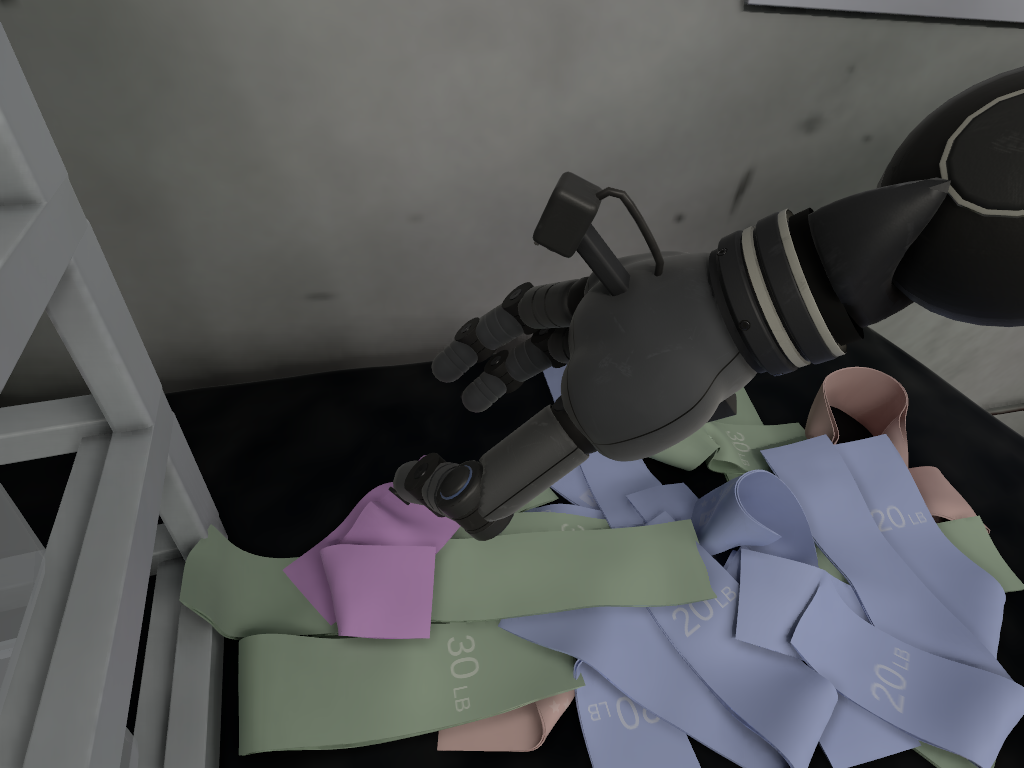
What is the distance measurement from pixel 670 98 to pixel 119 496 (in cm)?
44.8

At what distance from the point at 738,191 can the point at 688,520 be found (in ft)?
1.084

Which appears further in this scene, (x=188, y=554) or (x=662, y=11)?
(x=662, y=11)

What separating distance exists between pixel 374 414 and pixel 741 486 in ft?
0.899

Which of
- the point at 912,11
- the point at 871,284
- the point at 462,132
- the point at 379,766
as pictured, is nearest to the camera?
the point at 871,284

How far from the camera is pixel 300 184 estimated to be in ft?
1.287

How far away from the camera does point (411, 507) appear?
0.345m

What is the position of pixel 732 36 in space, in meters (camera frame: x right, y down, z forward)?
(0.169, -0.267, 0.414)

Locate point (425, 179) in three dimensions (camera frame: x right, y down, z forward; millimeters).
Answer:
(-67, -158, 416)

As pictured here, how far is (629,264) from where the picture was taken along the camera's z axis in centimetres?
24.8

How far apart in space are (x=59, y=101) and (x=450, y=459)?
32.8 centimetres

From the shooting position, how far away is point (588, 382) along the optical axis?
0.694 feet

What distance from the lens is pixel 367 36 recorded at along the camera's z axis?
348 millimetres

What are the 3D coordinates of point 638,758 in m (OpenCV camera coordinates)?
(0.060, 0.178, 0.257)

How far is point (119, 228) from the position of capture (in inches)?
14.83

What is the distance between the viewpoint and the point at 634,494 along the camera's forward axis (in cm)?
36.9

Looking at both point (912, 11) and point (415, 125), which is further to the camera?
point (912, 11)

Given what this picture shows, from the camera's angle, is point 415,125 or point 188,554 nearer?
point 188,554

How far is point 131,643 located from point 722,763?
0.260m

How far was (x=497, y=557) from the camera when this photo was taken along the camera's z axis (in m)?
0.325

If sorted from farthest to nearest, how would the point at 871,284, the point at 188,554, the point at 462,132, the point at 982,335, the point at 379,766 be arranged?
1. the point at 982,335
2. the point at 462,132
3. the point at 188,554
4. the point at 379,766
5. the point at 871,284

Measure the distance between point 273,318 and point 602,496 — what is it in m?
0.304

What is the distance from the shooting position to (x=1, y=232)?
157mm
